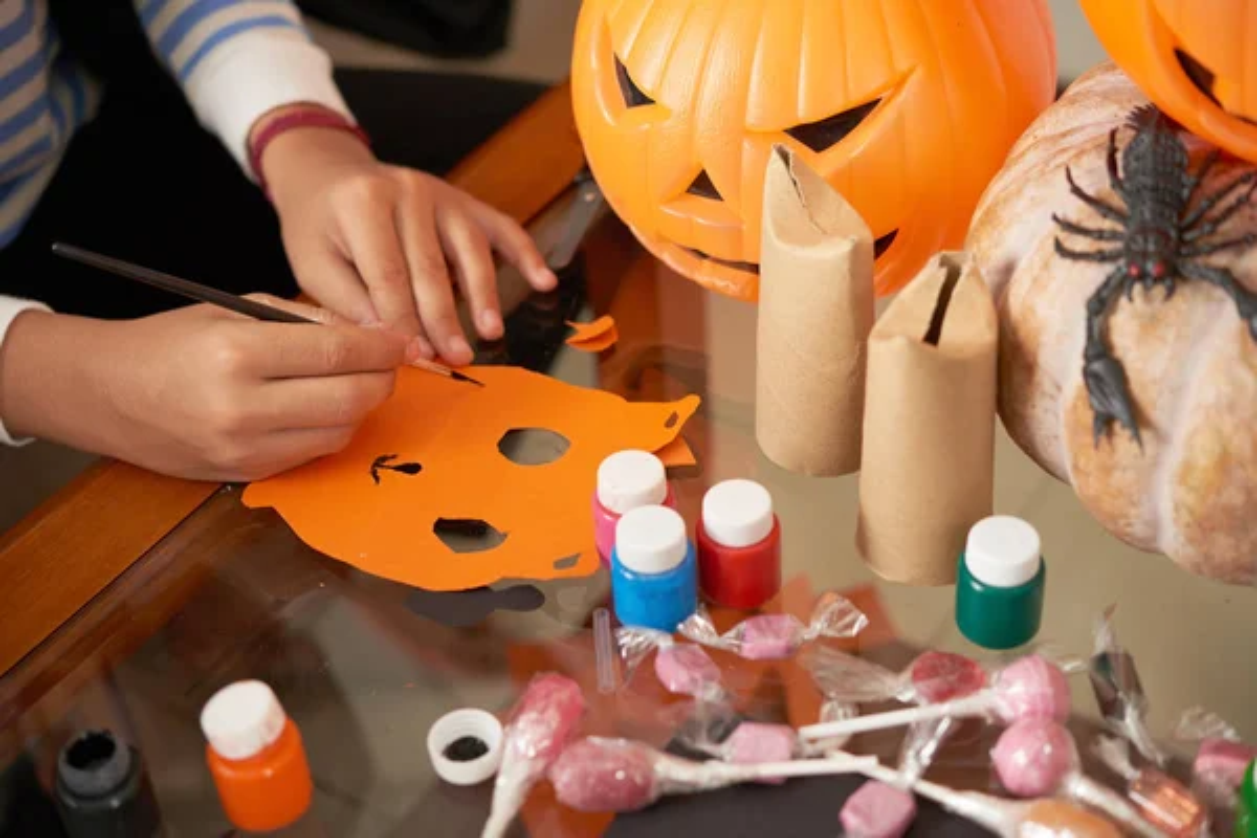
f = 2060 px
Does a 8.9 centimeters opening suffice to grasp the white sleeve cuff near (260,84) across its width?
(A) No
(B) Yes
B

What's the range from the camera to the paintbrush near (216,298)?
(A) 22 centimeters
(B) 41 centimeters
(C) 143 centimeters
(D) 77 centimeters
D

Let's figure out how wide the cardboard tube with cut slot near (931,426) is.
(A) 2 centimeters
(B) 12 centimeters
(C) 4 centimeters
(D) 7 centimeters
C

How much does the paintbrush near (216,298) measure along its longest side?
(A) 69 centimeters
(B) 17 centimeters
(C) 141 centimeters
(D) 34 centimeters
B

So how far away from us is the white sleeve cuff near (260,84) in this picture?
(A) 44 centimeters
(B) 205 centimeters
(C) 95 centimeters
(D) 20 centimeters
C

